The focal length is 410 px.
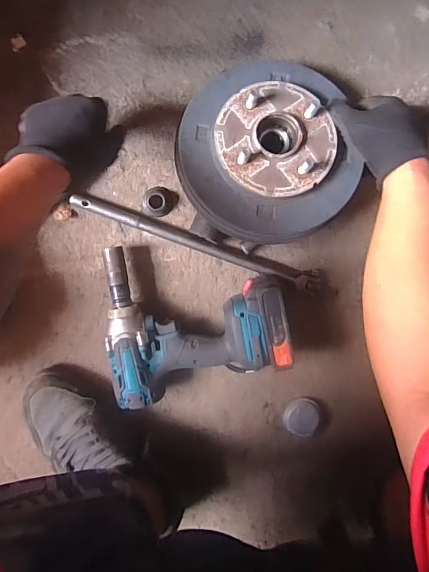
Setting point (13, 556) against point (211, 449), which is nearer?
point (13, 556)

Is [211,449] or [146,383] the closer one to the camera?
[146,383]

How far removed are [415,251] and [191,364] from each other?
0.304 m

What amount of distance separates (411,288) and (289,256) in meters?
0.241

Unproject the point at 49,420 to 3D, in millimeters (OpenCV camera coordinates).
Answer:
(-217, 173, 548)

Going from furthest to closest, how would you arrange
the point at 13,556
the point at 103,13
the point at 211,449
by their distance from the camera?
the point at 211,449, the point at 103,13, the point at 13,556

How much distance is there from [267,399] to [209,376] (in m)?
0.089

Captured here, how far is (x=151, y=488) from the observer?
532 mm

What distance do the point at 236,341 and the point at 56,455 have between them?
27.4 cm

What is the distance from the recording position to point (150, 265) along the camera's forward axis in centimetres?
56.9

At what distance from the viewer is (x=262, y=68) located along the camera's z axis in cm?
49.1

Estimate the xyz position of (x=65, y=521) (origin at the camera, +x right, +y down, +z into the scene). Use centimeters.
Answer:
(-8.3, 12.8, 23.9)

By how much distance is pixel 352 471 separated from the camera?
0.628 meters

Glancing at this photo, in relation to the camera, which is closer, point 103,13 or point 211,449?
point 103,13

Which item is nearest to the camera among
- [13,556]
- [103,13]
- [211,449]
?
[13,556]

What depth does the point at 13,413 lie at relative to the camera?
0.588 metres

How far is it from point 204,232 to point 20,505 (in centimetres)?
36.3

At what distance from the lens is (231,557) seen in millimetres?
577

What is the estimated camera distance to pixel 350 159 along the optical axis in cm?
48.9

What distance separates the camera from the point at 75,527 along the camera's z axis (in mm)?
240

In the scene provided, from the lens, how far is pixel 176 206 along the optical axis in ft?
1.835

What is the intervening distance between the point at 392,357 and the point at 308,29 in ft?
1.477

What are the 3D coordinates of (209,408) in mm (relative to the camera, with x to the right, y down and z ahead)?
(-9, 171, 612)
